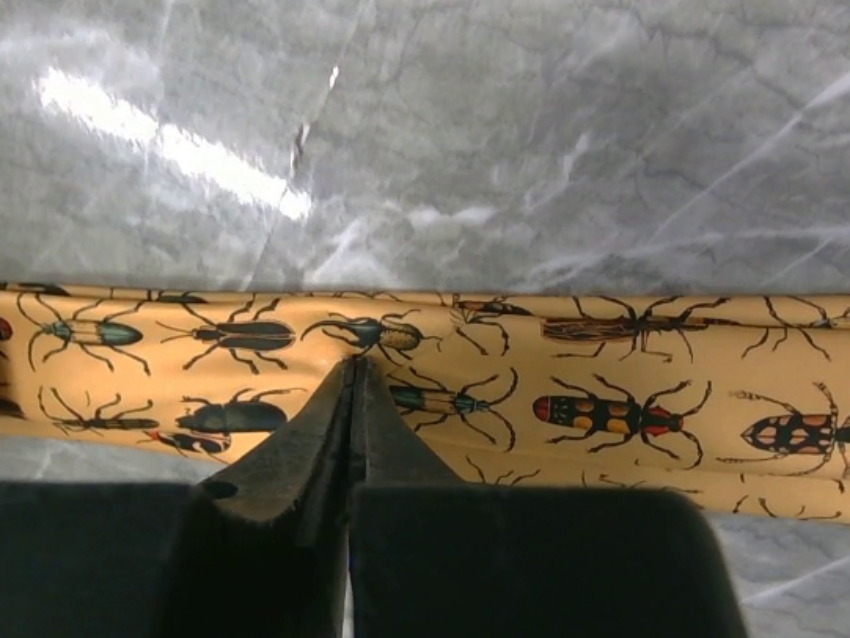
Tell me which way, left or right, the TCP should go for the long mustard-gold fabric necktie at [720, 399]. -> Measured against the claw, the long mustard-gold fabric necktie at [720, 399] lies right.
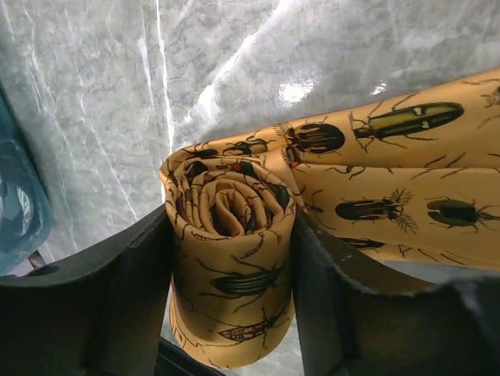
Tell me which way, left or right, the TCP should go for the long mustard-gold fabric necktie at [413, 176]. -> Measured against the claw, the long mustard-gold fabric necktie at [413, 176] lies right.
